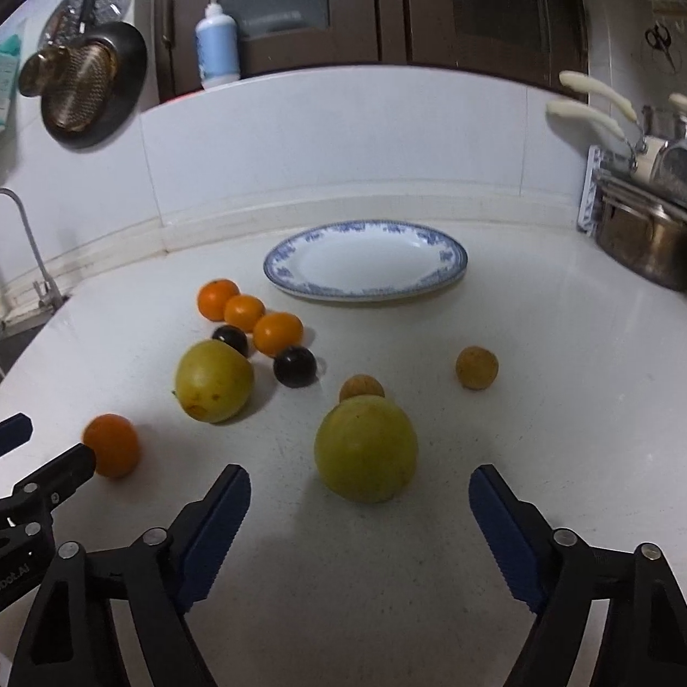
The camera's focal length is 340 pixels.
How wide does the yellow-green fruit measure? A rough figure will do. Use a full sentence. The span of the yellow-green fruit from edge to edge is 0.05 m.
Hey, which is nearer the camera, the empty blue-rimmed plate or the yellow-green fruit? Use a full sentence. Of the empty blue-rimmed plate and the yellow-green fruit, nearest the camera position is the yellow-green fruit.
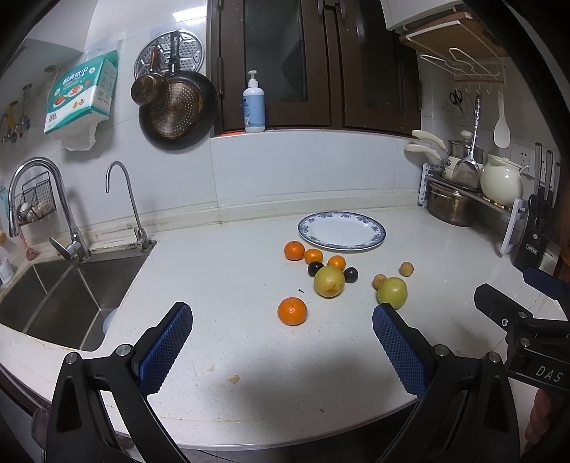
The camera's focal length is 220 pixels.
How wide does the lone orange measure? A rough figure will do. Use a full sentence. The span of the lone orange from edge to edge is 0.04 m.
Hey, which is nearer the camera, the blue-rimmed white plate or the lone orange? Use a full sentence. Of the blue-rimmed white plate and the lone orange, nearest the camera position is the lone orange.
